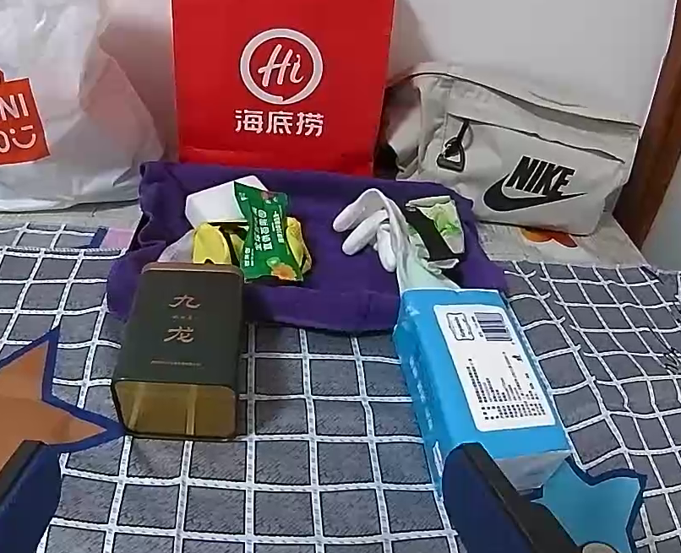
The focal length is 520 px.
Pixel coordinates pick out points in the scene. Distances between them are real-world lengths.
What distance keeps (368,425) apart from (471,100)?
0.388 m

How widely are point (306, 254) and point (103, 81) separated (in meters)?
0.263

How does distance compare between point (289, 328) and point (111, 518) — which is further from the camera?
point (289, 328)

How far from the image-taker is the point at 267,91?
522mm

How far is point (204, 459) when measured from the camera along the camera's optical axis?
319 millimetres

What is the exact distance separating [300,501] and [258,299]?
0.545ft

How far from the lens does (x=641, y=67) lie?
67.0cm

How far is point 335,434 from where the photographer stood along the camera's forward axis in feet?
1.164

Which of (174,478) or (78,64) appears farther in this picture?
(78,64)

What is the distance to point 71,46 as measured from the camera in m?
0.391

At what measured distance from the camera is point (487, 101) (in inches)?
22.05

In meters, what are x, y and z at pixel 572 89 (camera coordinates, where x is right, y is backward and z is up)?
(0.353, -0.684, 0.277)

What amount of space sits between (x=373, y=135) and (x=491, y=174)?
0.145 metres

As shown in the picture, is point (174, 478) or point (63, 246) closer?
point (174, 478)

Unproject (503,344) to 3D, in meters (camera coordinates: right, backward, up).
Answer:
(0.122, -0.371, -0.048)

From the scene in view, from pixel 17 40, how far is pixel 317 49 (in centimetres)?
29.4

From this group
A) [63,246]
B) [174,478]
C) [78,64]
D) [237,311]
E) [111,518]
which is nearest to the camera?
[111,518]

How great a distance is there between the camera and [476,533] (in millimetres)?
96

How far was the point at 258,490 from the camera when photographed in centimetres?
31.0

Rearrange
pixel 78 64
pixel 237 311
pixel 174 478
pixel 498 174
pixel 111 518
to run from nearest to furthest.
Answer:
pixel 111 518
pixel 174 478
pixel 237 311
pixel 78 64
pixel 498 174

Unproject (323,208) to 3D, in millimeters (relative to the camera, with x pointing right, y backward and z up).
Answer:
(-18, -576, 75)

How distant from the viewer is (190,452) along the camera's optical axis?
0.322 meters

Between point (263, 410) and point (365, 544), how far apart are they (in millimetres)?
122
